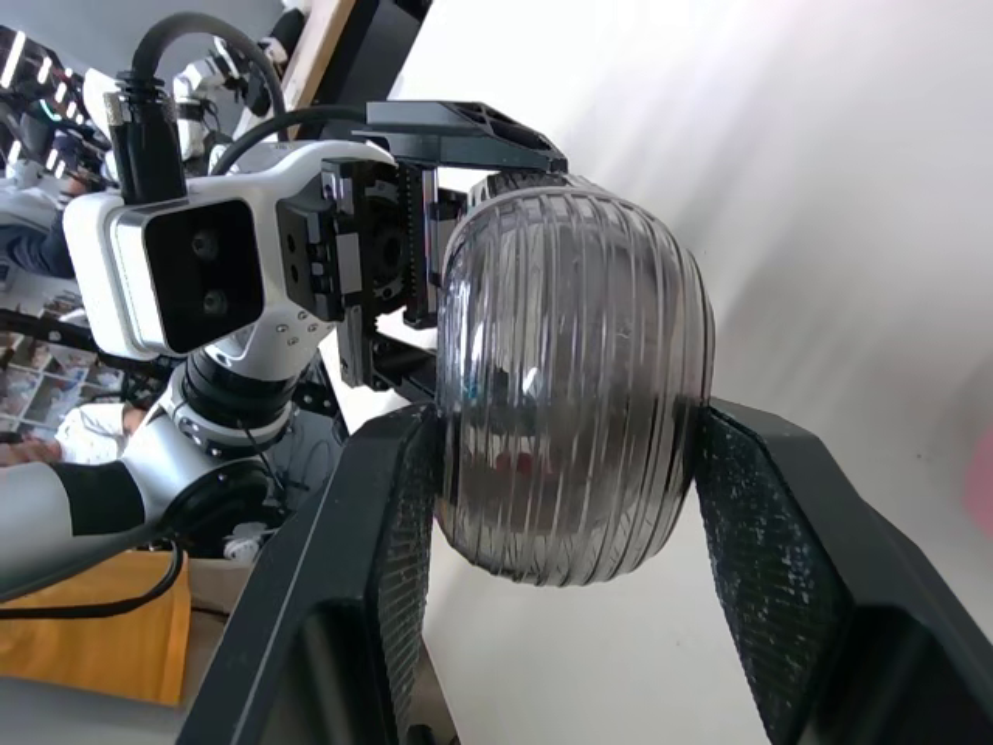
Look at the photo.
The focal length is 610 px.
Query: The ribbed shell — how wide is it in reality, in cm? A rough figure will do.
Result: 4
Query: length the ribbed shell please
Answer in cm. A rough figure will do.
Result: 7
